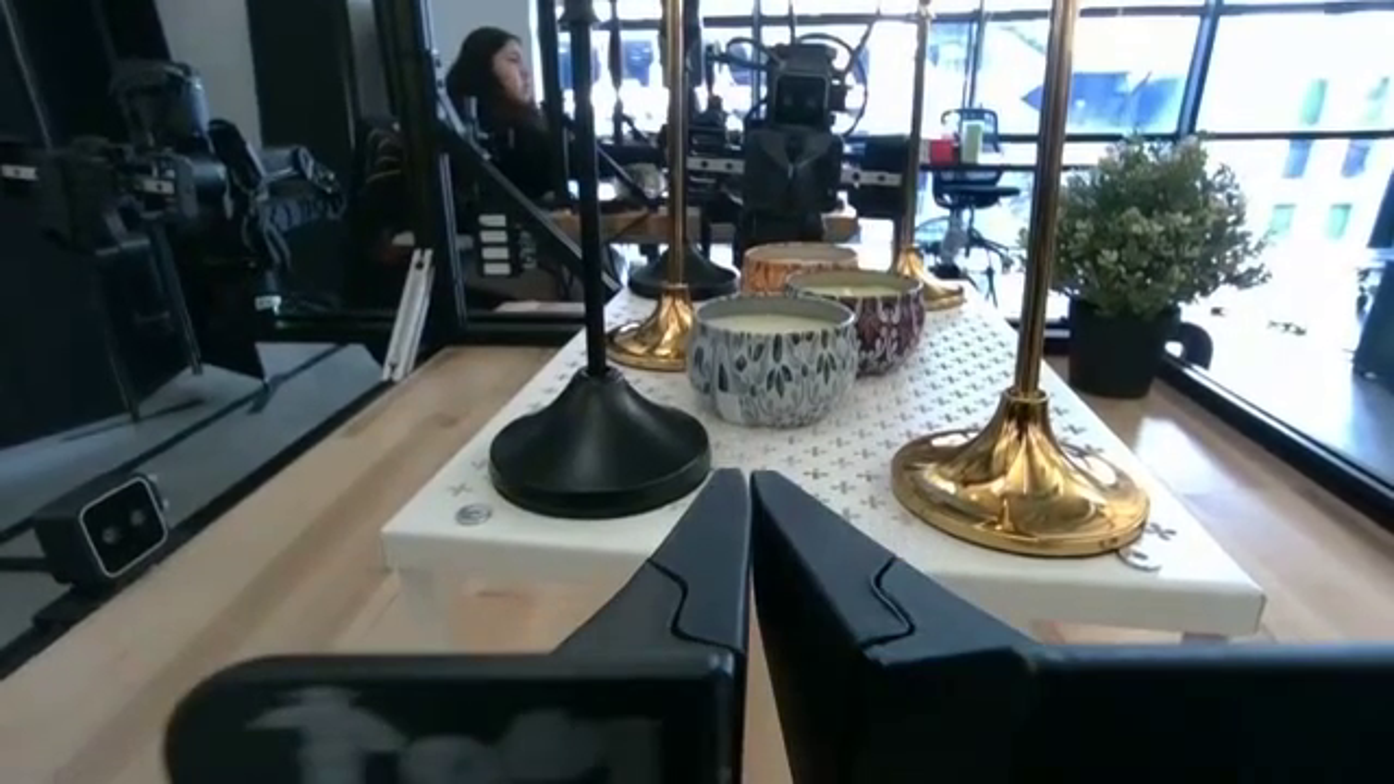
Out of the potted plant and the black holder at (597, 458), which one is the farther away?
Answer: The potted plant
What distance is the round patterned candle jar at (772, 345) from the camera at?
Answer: 9 inches
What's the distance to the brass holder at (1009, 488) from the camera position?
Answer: 7 inches
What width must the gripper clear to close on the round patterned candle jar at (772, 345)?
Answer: 2 inches
